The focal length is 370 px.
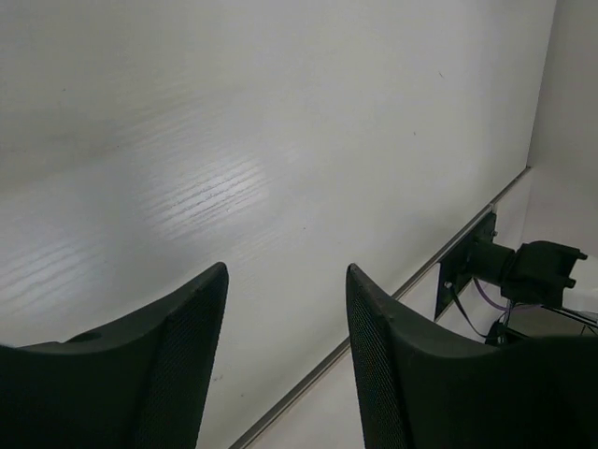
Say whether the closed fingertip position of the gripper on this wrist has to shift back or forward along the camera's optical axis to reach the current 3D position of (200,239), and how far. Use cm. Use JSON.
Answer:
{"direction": "forward", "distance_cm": 9.0}

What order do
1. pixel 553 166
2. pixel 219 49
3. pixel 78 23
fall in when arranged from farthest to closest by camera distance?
pixel 553 166
pixel 219 49
pixel 78 23

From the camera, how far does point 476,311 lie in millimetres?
744

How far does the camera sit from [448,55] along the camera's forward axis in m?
0.396

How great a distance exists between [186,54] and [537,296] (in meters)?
0.527

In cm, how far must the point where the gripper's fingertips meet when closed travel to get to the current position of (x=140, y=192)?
10.5

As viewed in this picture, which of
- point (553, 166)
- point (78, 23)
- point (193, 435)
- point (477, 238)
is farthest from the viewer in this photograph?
point (553, 166)

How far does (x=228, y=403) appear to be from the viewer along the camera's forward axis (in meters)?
0.304

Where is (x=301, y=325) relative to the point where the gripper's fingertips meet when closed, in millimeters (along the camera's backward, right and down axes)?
(-195, 8, 74)

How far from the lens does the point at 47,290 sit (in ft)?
0.602

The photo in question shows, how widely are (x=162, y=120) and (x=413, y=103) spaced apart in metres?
0.266

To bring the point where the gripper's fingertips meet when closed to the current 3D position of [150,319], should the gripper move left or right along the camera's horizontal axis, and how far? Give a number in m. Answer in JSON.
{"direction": "left", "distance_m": 0.029}

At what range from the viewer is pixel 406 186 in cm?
41.1

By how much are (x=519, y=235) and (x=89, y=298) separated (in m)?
0.851

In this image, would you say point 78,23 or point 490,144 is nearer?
point 78,23

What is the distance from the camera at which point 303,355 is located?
361 mm

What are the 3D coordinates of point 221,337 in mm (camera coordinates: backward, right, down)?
(-277, -58, 83)

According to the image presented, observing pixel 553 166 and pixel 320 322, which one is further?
pixel 553 166

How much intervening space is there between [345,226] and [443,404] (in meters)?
0.296

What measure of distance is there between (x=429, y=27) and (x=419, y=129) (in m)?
0.098

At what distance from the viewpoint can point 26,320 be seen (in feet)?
0.594

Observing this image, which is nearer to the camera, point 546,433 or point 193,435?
point 546,433

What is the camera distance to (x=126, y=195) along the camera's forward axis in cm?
19.9

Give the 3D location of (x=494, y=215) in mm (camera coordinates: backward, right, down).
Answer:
(-633, 340, -21)

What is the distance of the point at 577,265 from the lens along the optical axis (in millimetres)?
480

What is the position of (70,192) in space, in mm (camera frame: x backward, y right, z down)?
(-179, -113, -18)

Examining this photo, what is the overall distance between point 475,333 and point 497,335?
14.7cm
